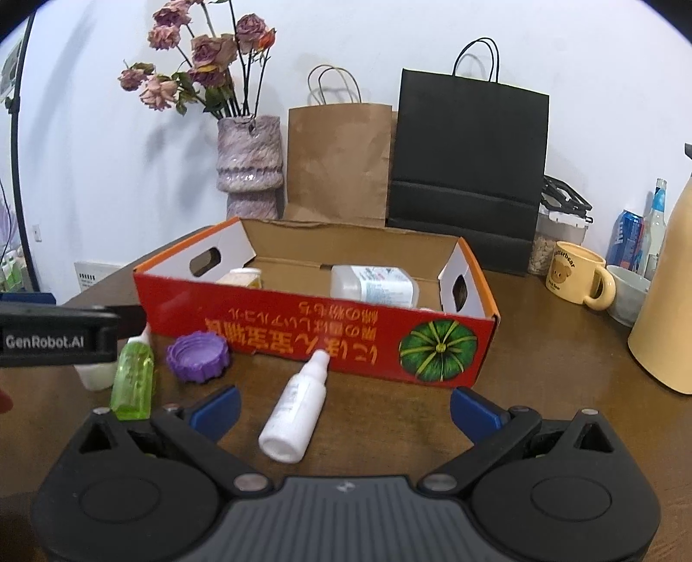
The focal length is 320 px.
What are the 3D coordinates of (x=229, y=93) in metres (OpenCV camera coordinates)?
(-0.209, -0.388, 0.444)

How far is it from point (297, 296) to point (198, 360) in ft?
0.330

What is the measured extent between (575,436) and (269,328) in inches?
8.97

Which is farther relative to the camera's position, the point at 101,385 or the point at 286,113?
the point at 286,113

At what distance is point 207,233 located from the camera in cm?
37.9

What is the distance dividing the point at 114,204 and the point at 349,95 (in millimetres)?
773

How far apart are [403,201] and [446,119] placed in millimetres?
159

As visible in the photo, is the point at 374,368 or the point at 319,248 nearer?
the point at 374,368

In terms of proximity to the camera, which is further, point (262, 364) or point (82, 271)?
point (82, 271)

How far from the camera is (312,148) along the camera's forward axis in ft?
1.787

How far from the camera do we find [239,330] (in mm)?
262

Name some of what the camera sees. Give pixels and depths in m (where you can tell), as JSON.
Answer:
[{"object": "clear plastic bottle", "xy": [373, 283]}, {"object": "purple ridged lid", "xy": [197, 351], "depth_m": 0.253}, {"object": "tall beige container", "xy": [668, 298]}, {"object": "white spray bottle", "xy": [299, 410], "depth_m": 0.189}, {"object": "red cardboard box", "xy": [303, 333], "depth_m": 0.250}, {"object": "yellow mug", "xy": [578, 276], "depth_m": 0.400}]

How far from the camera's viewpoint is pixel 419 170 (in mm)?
472

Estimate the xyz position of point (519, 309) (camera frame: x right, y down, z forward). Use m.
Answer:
(0.231, -0.003, 0.389)

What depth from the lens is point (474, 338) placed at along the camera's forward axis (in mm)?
222

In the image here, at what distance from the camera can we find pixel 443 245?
0.414 m

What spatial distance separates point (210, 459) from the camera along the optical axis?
0.062 metres

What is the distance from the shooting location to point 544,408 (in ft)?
0.747
